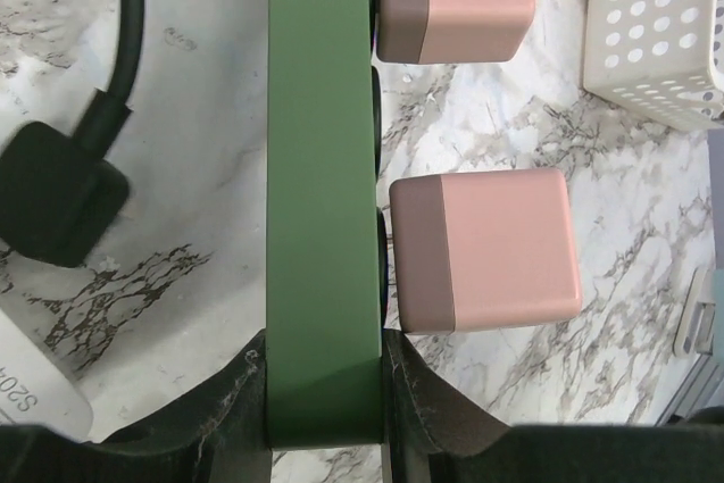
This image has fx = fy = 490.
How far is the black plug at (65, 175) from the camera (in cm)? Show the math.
Actual size ≈ 5.9 cm
Edge pixels: (12, 248), (120, 100)
Size in the image = √((120 − 12)² + (248 − 100)²) = 183 px
Distance = focal length × actual size ÷ size in the image = 490 × 5.9 ÷ 183 = 15.8 cm
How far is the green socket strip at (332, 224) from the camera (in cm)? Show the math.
Actual size ≈ 2.7 cm
Edge pixels: (267, 224), (375, 224)
Size in the image = 375 − 267 = 108 px
Distance = focal length × actual size ÷ size in the image = 490 × 2.7 ÷ 108 = 12.2 cm
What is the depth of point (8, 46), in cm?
15.3
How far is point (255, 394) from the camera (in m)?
0.104
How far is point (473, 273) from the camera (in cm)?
12.2
